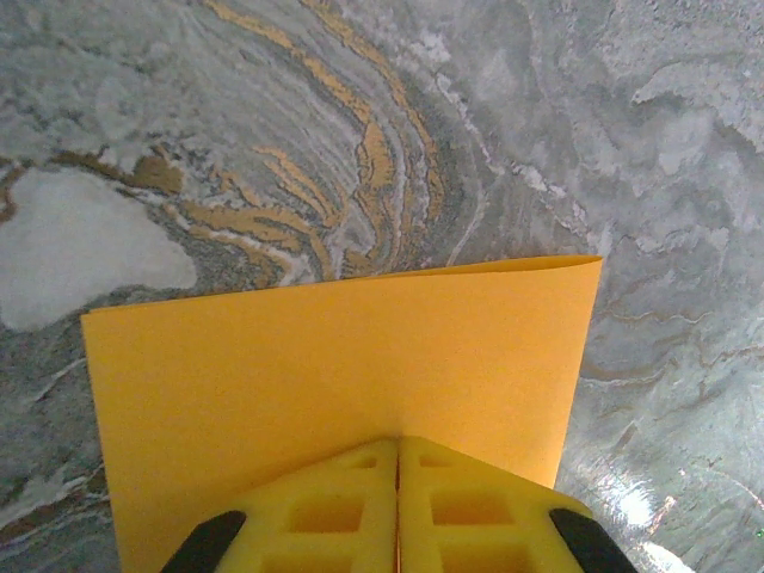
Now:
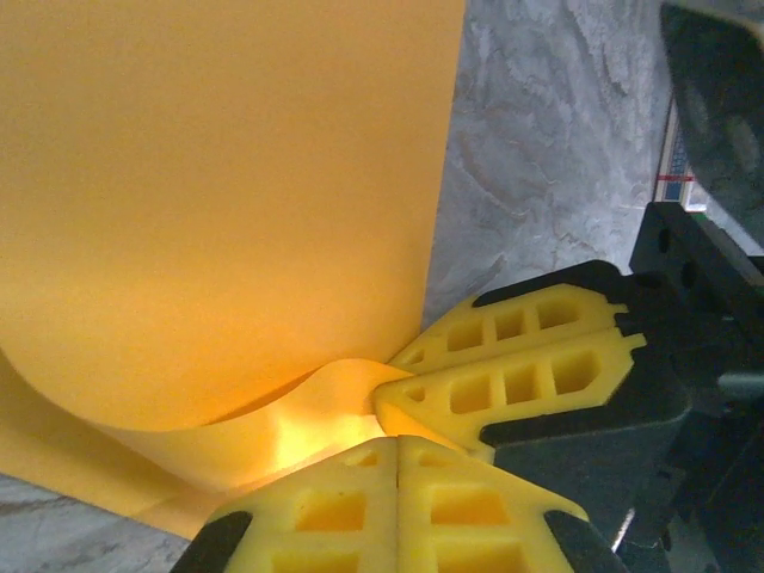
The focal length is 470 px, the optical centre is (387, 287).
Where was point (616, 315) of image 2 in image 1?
out of view
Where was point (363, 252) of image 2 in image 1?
hidden
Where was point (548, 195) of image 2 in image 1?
[693, 334]
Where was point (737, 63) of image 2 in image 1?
out of view
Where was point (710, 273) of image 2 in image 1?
out of view
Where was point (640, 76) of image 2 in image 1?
out of view
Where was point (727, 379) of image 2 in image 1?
out of view
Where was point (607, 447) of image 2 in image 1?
out of view
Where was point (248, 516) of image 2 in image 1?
on the gripper
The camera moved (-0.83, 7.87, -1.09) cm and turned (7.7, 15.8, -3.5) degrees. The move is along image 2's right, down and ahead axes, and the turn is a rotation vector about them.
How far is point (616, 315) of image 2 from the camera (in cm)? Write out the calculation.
Match in image 1: out of view, so can't triangulate
Depth by eye ~ 10.8 cm
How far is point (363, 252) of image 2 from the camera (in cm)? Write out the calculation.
Match in image 1: hidden, so can't triangulate
Depth by eye ~ 11.6 cm
